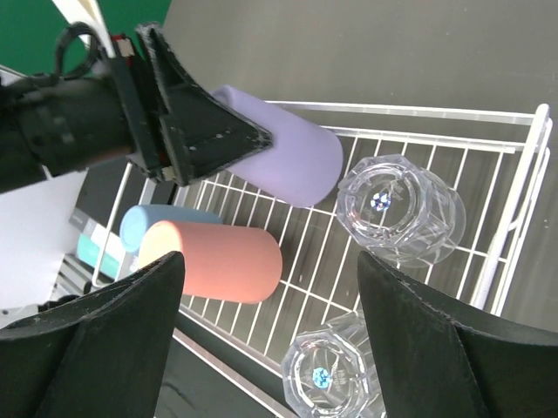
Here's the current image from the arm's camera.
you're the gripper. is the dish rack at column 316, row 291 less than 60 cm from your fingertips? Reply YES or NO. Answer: YES
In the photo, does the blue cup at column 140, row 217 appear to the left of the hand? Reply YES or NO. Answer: YES
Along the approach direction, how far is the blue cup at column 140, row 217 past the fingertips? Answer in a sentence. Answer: The forward offset of the blue cup at column 140, row 217 from the gripper's fingertips along the gripper's pointing direction is 14.8 cm.
